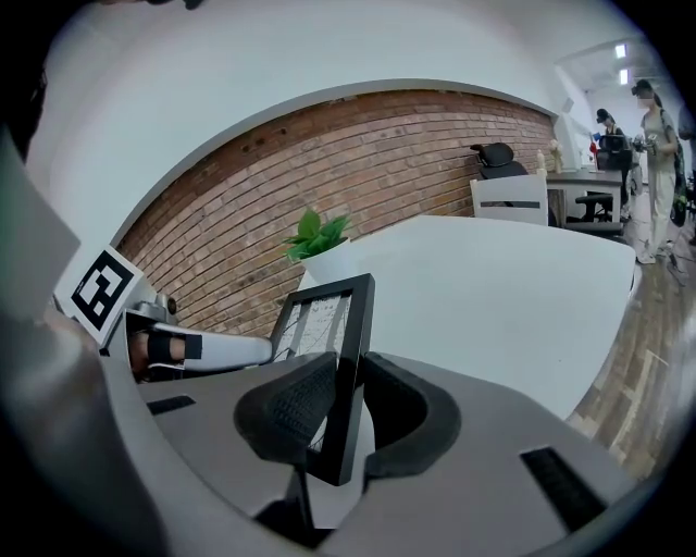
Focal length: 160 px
Q: What depth would a depth sensor at the camera report for the spot at <479, 261>, in centimetres? Return JSON.
A: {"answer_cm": 24.3}
Q: Give the depth of the spot at <378, 291> relative to the camera. I need it in centimetres. Return JSON.
A: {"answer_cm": 29.8}
Q: Check whether the spot at <461, 261> lies at a greater depth than the spot at <320, 170>. Return JSON.
A: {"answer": false}
